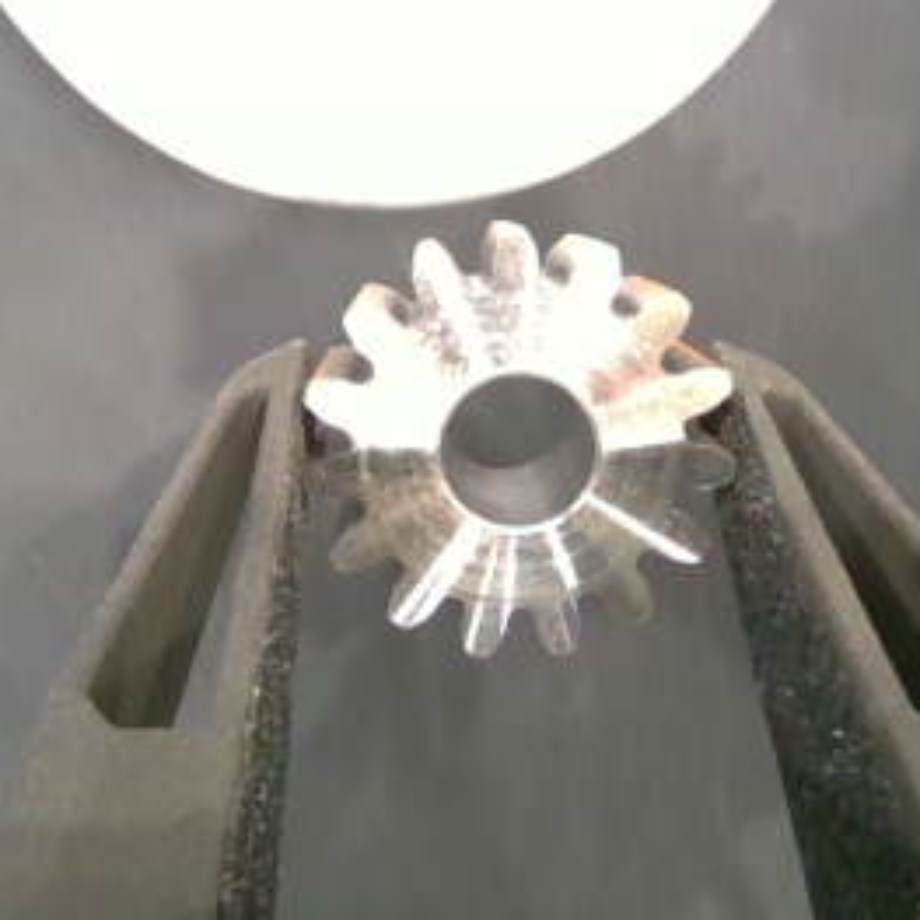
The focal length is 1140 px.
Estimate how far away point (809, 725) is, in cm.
9.0
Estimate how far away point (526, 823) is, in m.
0.19
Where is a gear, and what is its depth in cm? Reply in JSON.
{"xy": [561, 372], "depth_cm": 10.7}
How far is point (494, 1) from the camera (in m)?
0.16
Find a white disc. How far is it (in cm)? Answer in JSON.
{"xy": [390, 12], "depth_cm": 16.1}
